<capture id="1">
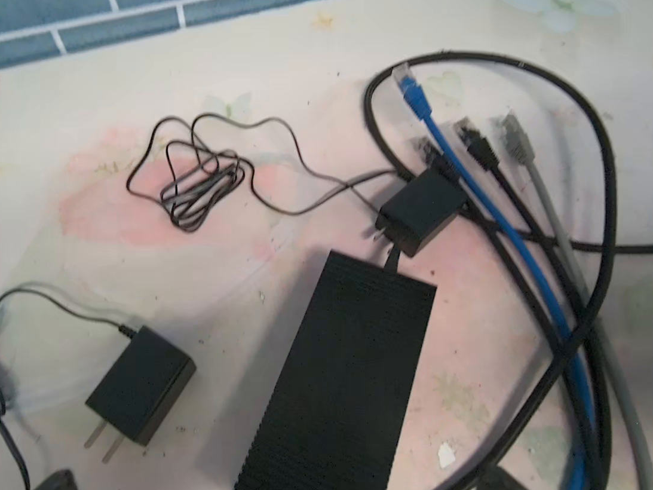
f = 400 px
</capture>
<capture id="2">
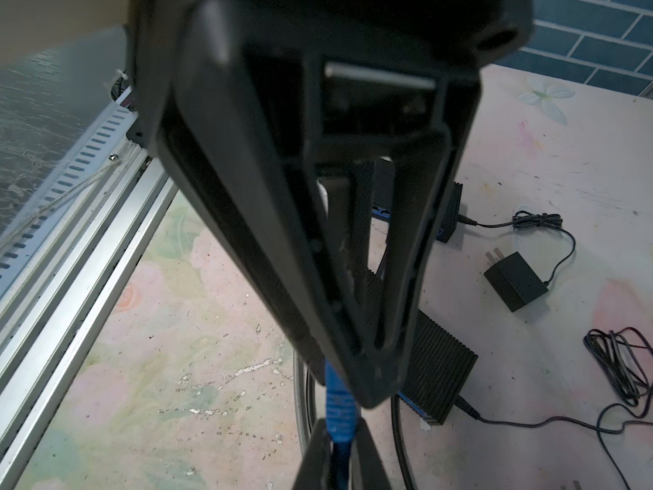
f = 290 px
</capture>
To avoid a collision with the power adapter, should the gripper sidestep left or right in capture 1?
Right.
